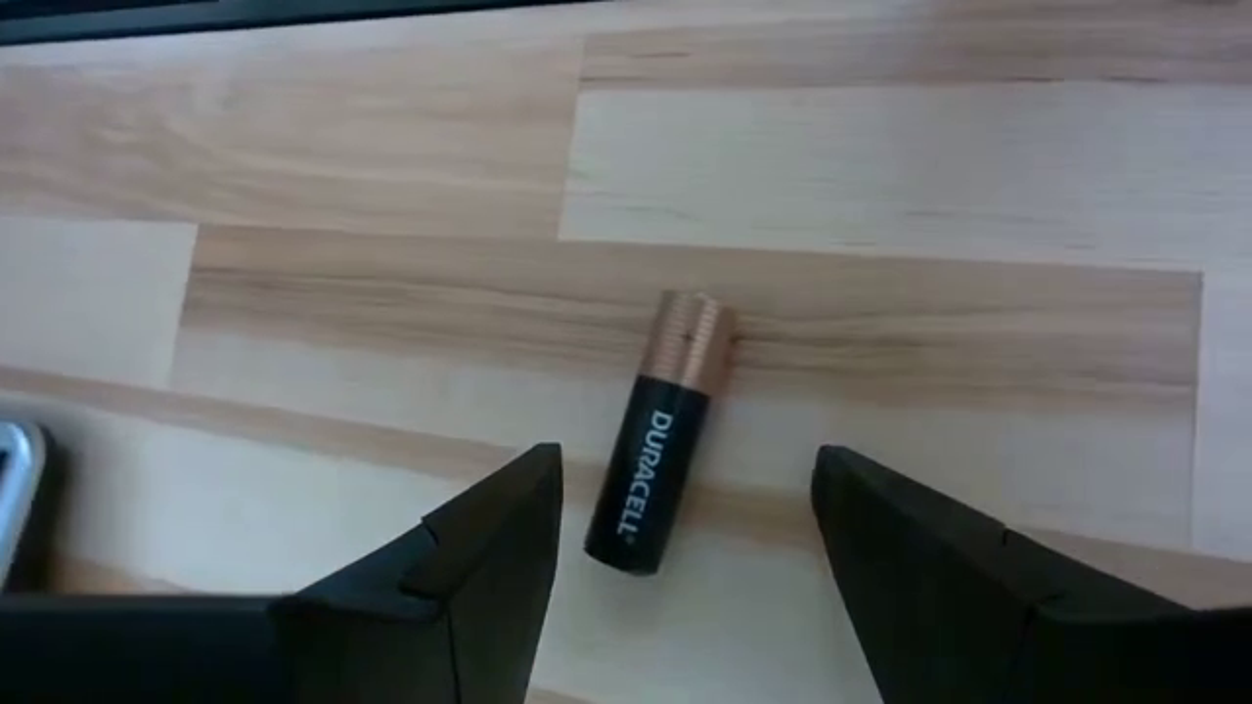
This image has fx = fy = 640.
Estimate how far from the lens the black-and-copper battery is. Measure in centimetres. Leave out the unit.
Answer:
10.5
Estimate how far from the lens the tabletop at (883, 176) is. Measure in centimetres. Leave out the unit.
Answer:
11.3
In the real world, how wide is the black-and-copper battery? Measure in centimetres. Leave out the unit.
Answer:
1.3
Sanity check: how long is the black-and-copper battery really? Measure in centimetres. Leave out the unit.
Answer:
4.8
